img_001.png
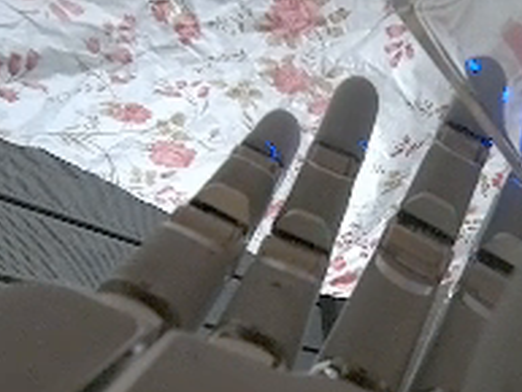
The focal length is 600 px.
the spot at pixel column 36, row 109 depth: 80 centimeters
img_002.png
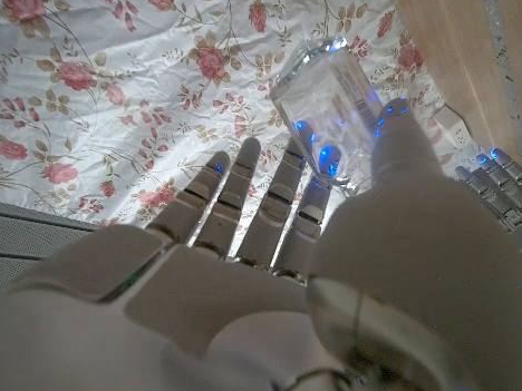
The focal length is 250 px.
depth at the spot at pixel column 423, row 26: 46 centimeters
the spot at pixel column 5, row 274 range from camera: 113 centimeters
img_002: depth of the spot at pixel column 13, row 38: 42 centimeters
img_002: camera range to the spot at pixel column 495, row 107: 46 centimeters
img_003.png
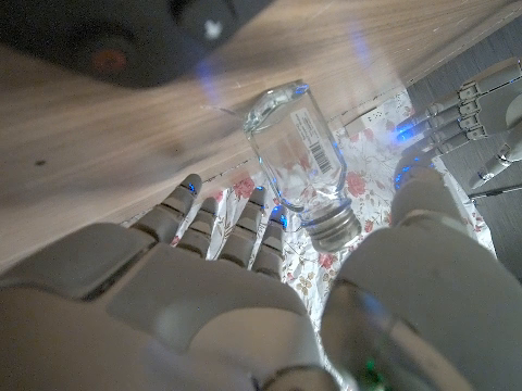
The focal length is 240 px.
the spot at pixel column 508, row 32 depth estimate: 130 centimeters
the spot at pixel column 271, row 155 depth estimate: 16 centimeters
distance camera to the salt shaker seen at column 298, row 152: 15 centimeters
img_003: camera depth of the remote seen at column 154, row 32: 6 centimeters
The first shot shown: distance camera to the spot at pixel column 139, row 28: 70 centimeters
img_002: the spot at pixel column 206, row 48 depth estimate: 49 centimeters
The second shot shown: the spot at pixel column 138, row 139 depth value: 58 centimeters
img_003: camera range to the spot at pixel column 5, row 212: 10 centimeters
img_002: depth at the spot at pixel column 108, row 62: 46 centimeters
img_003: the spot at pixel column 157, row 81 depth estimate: 8 centimeters
